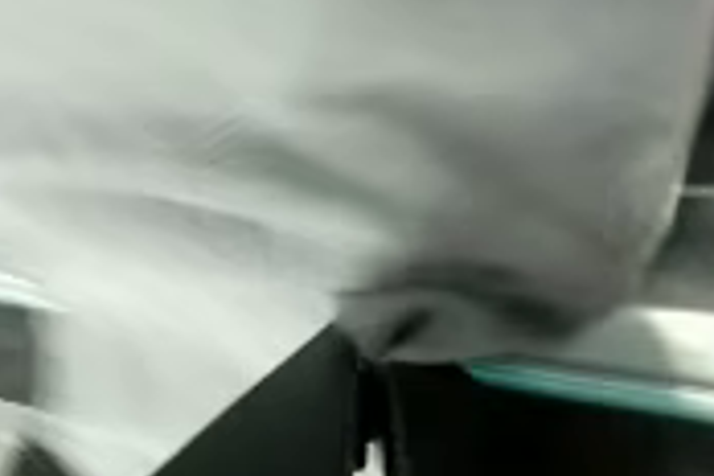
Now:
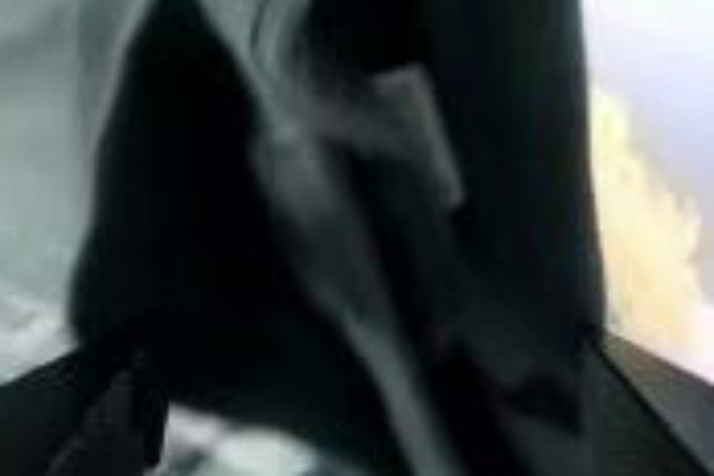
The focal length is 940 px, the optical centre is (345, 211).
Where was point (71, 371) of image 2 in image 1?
on the gripper
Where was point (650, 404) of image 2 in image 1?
on the gripper
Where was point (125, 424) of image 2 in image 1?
on the gripper
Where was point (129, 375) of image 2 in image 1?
on the gripper
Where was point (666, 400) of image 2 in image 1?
on the gripper
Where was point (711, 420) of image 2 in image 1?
on the gripper
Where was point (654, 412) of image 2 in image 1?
on the gripper
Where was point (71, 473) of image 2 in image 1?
on the gripper
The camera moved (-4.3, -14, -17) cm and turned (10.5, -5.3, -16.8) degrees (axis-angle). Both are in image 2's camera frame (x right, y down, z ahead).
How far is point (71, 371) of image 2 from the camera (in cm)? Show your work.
In image 1: it moves with the camera, so can't triangulate
Depth ≈ 13.5 cm
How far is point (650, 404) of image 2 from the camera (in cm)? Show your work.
In image 1: it moves with the camera, so can't triangulate
Depth ≈ 12.5 cm
